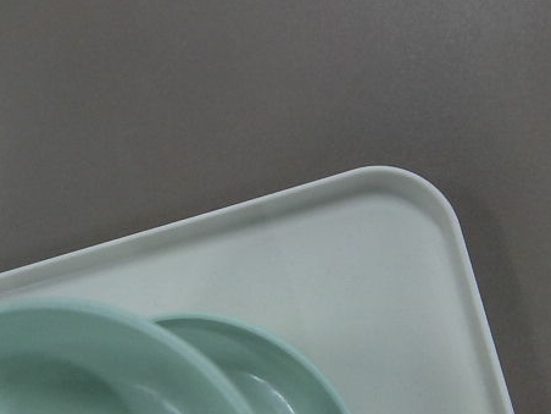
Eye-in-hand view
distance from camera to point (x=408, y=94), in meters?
about 0.257 m

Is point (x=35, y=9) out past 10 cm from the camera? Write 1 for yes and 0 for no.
1

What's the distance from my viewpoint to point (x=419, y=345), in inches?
about 9.5 in

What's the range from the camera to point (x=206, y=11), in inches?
about 11.1 in

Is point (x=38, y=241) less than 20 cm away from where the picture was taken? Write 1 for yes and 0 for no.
0

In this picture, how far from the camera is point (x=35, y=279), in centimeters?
about 28.6 cm

